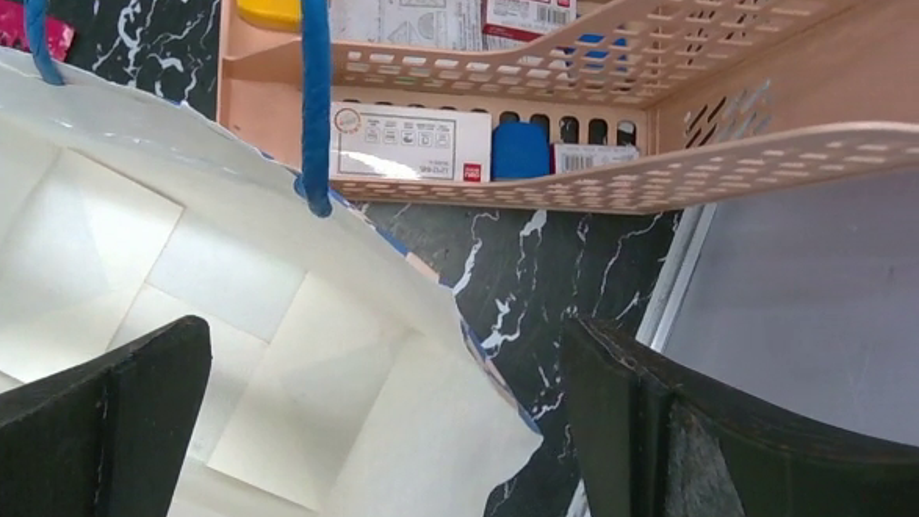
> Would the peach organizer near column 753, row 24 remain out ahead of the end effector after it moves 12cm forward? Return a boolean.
true
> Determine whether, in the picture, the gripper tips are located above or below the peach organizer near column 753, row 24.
In the picture, the gripper tips are below the peach organizer near column 753, row 24.
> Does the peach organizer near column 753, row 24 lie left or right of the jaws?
From what I can see, right.
